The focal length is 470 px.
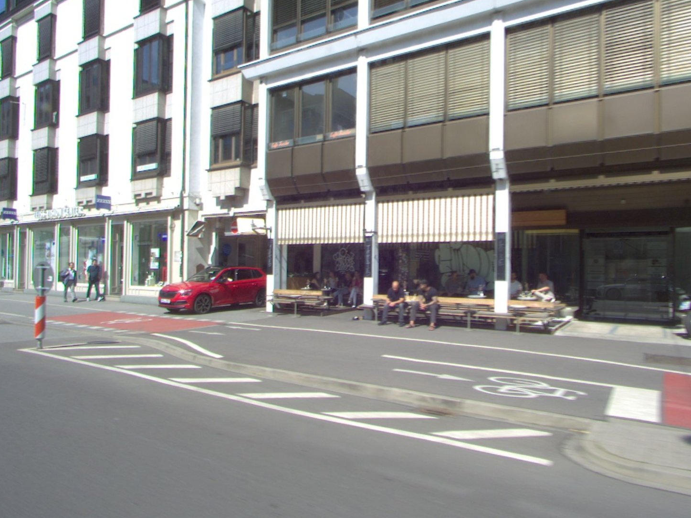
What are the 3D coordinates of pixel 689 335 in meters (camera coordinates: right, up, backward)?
(8.22, -1.75, -10.74)

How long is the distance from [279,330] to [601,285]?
10032 mm

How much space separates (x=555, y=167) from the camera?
1093 cm

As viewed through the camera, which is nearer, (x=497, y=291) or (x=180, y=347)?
(x=180, y=347)

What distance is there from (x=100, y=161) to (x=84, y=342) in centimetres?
1475

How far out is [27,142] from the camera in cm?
2654

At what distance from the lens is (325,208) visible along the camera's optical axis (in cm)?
1516

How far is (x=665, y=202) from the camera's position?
1196 cm

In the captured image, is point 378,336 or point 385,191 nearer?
point 378,336

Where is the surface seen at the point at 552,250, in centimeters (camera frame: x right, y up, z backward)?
(633, 26, -1394)

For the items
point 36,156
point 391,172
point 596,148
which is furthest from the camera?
point 36,156

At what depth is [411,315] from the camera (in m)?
12.2

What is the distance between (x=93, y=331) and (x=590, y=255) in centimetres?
1423

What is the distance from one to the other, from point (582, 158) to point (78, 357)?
35.5 feet

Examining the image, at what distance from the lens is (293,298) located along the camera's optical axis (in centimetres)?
1551

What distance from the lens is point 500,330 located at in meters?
11.6

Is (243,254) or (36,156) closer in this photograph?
(243,254)

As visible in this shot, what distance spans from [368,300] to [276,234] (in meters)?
4.31

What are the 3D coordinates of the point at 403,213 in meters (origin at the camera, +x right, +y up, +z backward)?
(1.68, 1.28, -13.56)

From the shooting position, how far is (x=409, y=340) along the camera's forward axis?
986 cm

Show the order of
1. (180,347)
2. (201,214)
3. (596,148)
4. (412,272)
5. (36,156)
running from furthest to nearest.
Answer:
(36,156) > (201,214) > (412,272) > (596,148) > (180,347)

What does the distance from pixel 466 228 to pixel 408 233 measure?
1759 mm

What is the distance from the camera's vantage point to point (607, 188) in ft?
41.2
